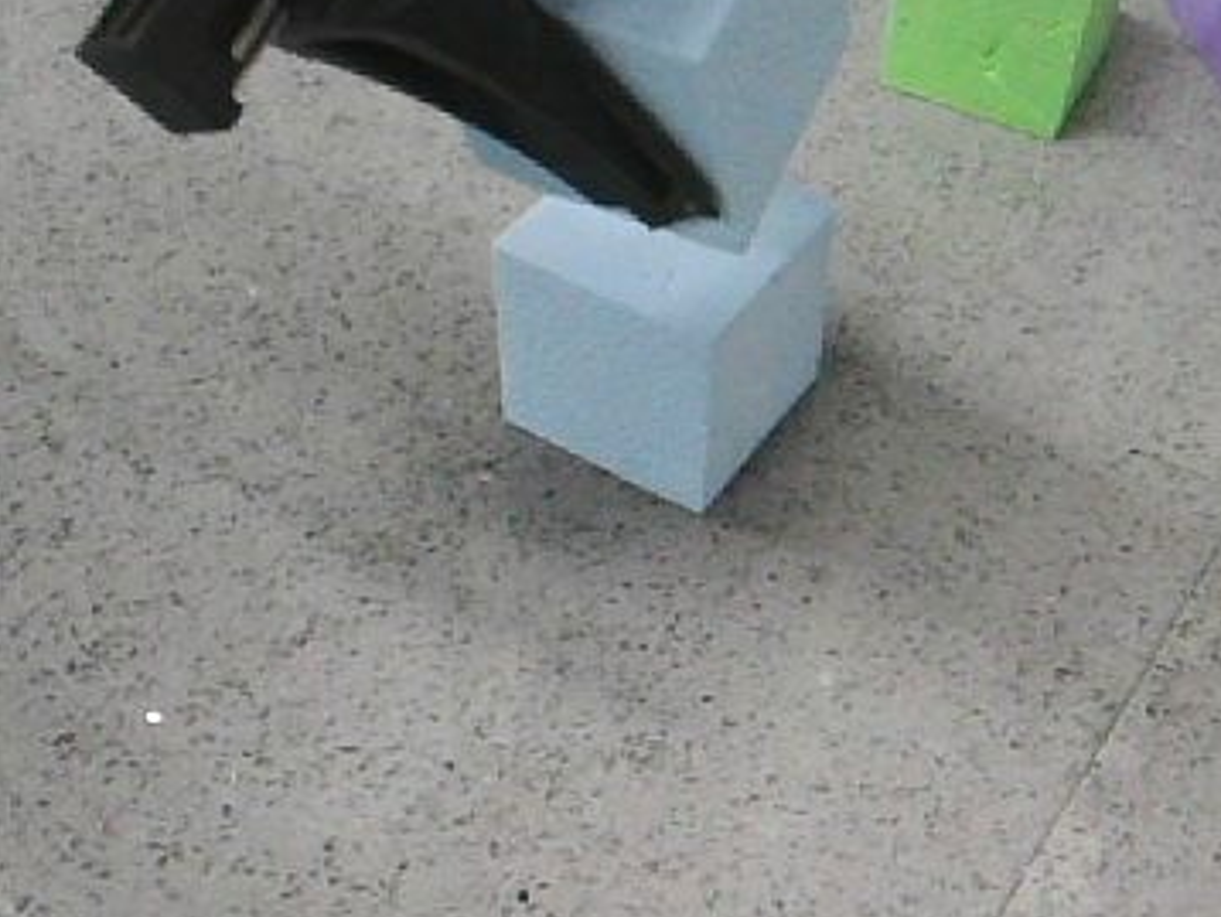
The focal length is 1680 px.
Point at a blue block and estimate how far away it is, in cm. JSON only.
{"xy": [659, 352], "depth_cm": 38.1}
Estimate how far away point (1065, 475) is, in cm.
43.7
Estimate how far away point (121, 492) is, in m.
0.403
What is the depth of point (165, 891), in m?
0.340
